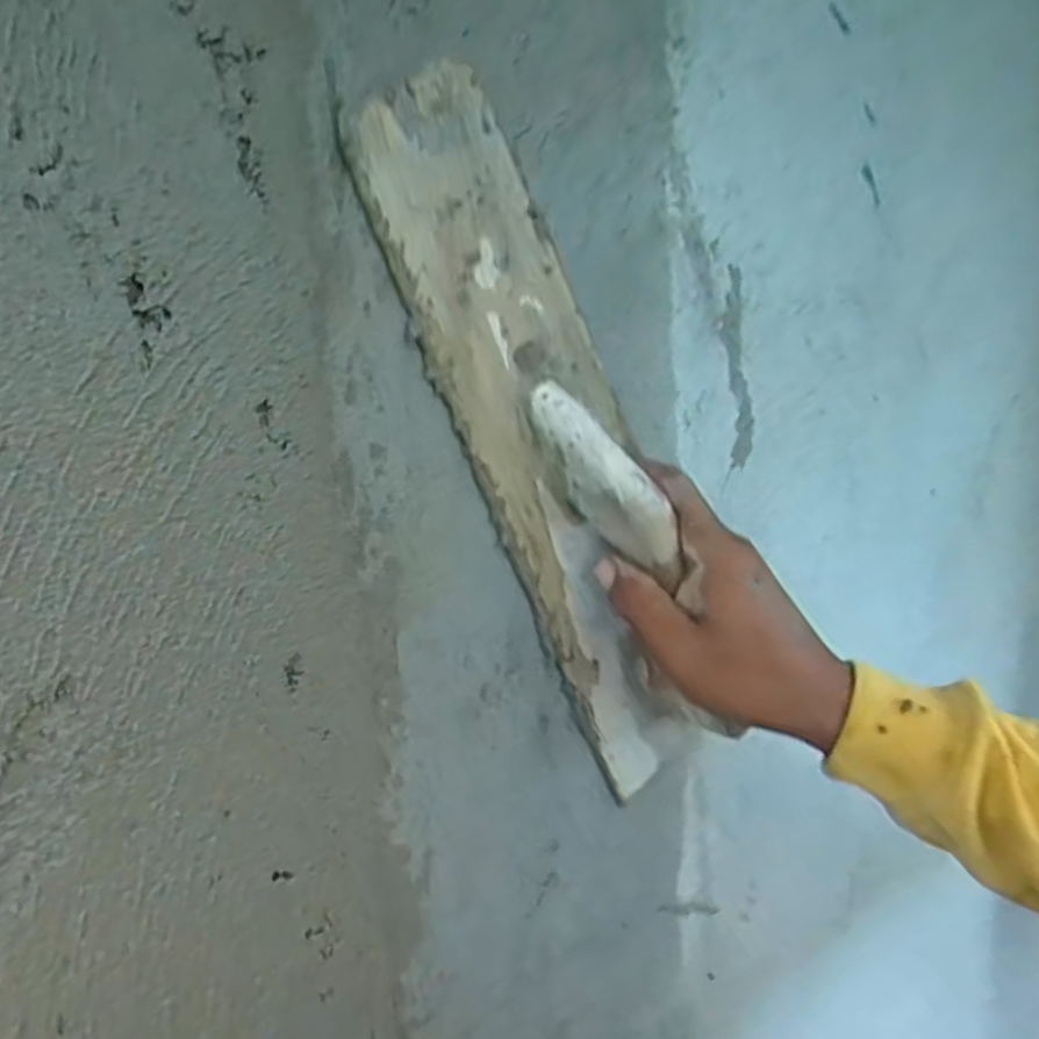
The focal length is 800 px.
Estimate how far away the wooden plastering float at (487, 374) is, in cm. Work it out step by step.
Edge pixels: (400, 81), (669, 761)
Physical size ≈ 36.1 cm
Size in the image = √((669 − 400)² + (761 − 81)²) = 731 px
Depth = focal length × physical size ÷ size in the image = 800 × 36.1 ÷ 731 = 39.5 cm
